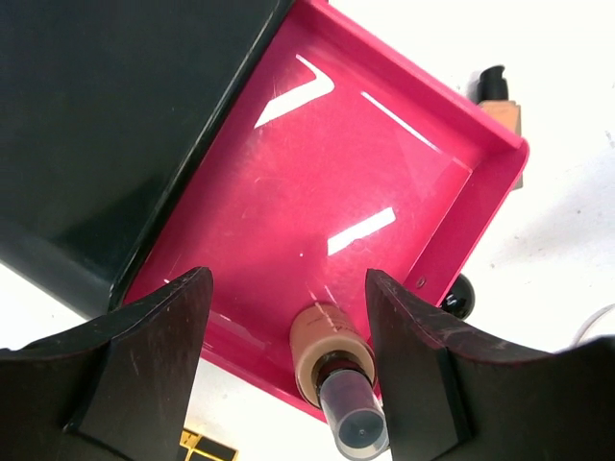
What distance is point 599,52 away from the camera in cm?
31.0

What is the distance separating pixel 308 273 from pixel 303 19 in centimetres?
13.2

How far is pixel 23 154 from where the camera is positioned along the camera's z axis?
0.163 meters

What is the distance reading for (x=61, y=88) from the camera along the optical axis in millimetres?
161

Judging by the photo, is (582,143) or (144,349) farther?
(582,143)

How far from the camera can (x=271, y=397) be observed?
1.094ft

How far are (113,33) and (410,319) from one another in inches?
6.44

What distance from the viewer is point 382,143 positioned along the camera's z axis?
21.2 centimetres

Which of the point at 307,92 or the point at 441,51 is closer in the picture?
the point at 307,92

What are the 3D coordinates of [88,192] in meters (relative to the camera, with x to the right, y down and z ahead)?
(-0.090, -0.018, 0.159)

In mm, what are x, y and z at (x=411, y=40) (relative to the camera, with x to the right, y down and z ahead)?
(97, -168, 325)

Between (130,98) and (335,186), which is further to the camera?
(335,186)

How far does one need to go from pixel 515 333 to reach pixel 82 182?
13.00 inches

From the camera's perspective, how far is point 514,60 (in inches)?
12.47

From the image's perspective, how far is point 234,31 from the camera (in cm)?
15.5

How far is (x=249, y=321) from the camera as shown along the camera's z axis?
217mm

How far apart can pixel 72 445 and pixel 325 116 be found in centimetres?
18.1
